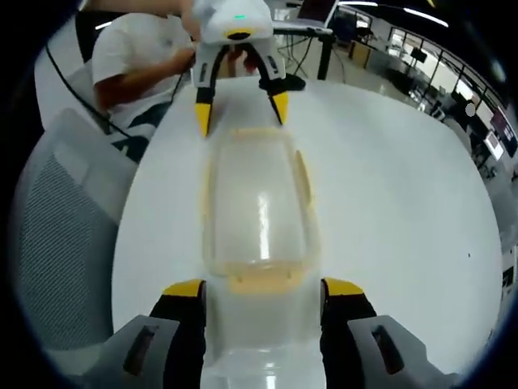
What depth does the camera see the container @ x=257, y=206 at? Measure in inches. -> The depth is 7.0 inches.
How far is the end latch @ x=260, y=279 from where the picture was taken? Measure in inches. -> Its depth is about 5.6 inches.
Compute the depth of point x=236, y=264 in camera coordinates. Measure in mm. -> It's about 150 millimetres away.
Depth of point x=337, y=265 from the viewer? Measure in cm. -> The depth is 14.9 centimetres.
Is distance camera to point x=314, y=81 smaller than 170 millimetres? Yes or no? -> no
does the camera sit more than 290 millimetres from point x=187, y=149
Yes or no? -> no
